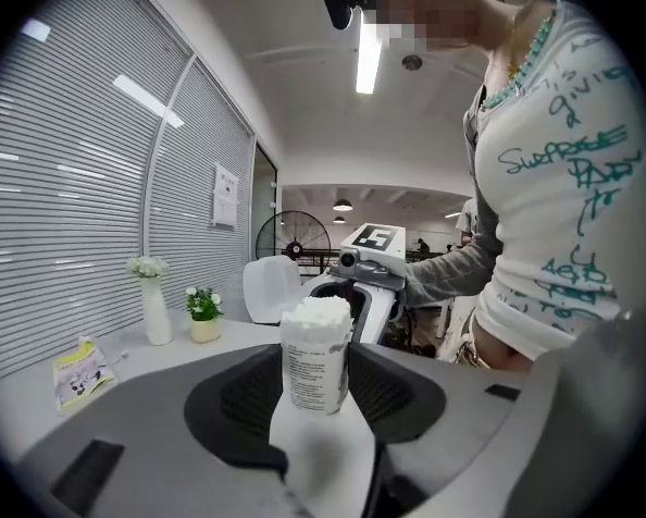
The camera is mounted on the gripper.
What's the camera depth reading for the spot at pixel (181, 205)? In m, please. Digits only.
0.78

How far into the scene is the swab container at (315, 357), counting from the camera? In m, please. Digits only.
0.09

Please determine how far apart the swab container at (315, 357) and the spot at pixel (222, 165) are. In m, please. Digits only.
1.59

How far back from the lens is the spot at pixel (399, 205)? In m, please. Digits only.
3.91

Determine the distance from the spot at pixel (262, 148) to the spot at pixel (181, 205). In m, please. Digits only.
1.59

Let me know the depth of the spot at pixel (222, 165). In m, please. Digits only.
1.14

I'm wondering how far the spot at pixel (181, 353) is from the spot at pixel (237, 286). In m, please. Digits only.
1.20

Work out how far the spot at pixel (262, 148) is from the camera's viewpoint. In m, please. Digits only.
1.87

